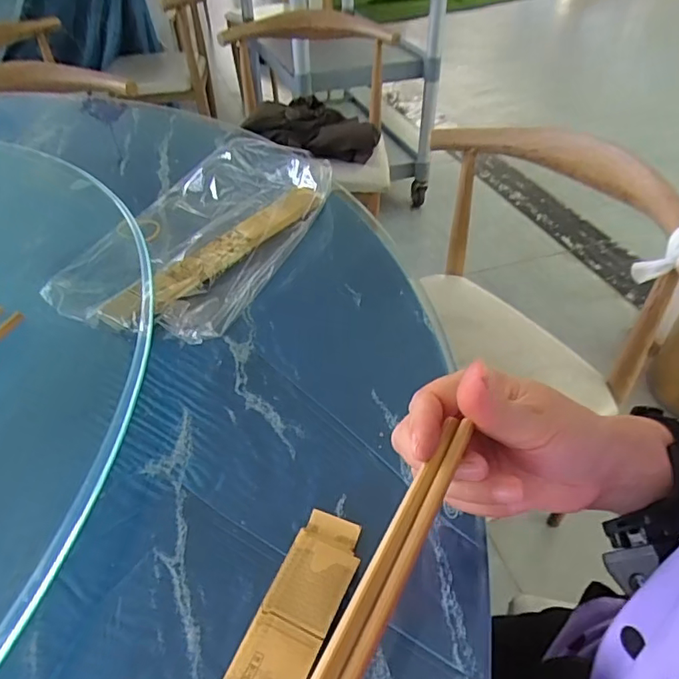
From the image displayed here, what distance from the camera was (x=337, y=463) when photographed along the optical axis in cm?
34.2

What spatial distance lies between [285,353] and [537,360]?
1.798ft

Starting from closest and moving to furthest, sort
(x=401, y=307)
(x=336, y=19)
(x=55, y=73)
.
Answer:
(x=401, y=307)
(x=55, y=73)
(x=336, y=19)

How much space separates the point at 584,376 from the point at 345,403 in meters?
0.56

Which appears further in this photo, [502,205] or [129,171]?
[502,205]

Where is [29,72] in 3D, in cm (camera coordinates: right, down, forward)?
(-69.5, -59.8, 118.6)

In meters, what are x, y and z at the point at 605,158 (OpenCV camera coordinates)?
(0.375, -0.255, 0.747)

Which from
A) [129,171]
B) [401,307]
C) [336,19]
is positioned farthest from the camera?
[336,19]

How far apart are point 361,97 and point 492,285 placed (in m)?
1.30

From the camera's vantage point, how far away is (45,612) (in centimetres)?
27.9

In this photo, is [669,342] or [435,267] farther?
[435,267]

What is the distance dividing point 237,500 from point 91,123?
26.45 inches

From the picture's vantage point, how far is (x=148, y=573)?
293 millimetres

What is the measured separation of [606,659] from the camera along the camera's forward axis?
273mm

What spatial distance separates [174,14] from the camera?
89.26 inches

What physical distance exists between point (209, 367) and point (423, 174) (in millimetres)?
1746

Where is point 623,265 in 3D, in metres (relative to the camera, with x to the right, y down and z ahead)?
(0.918, -0.240, 1.712)

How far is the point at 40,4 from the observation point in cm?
187.3

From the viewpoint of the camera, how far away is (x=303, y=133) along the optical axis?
1378 mm

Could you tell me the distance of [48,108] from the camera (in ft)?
2.62

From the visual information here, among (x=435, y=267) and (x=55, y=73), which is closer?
(x=55, y=73)

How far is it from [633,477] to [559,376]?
55.1cm

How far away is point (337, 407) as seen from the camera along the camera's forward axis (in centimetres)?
37.7
